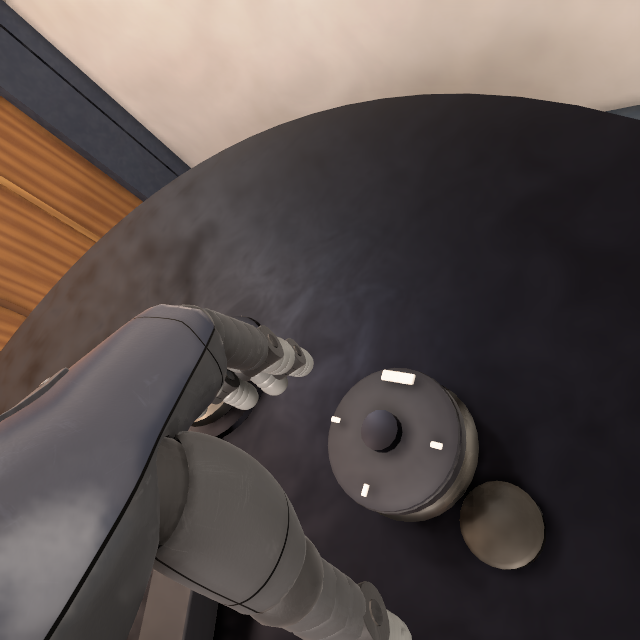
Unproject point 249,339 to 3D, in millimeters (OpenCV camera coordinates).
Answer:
(-26, 7, 163)

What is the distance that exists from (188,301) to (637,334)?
490 millimetres

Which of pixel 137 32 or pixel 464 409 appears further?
pixel 137 32

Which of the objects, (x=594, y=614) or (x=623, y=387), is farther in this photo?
(x=623, y=387)

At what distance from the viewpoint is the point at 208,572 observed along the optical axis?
0.307 feet

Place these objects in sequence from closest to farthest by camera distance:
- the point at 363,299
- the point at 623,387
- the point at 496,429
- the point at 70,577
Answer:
the point at 70,577, the point at 623,387, the point at 496,429, the point at 363,299

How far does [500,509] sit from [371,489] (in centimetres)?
8.0

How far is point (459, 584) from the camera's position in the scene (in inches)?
11.12

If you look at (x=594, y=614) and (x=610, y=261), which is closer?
(x=594, y=614)

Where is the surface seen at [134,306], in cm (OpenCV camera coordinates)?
(-27.8, -2.0, 67.6)

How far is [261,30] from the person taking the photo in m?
1.411

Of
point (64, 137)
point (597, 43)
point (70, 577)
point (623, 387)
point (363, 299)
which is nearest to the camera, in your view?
point (70, 577)

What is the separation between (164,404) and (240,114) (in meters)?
1.924

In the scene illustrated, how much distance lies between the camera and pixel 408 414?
1.011 ft

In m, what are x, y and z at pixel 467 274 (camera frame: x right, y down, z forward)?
(0.124, -0.038, 0.378)

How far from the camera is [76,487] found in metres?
0.072

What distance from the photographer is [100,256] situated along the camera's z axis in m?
0.833

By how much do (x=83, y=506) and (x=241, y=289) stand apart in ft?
1.583

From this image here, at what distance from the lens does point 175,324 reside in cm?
12.3

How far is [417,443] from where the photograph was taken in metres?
0.296

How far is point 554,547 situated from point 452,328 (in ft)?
0.537

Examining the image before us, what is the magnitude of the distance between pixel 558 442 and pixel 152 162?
224.3cm

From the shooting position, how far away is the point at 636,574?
0.239 meters
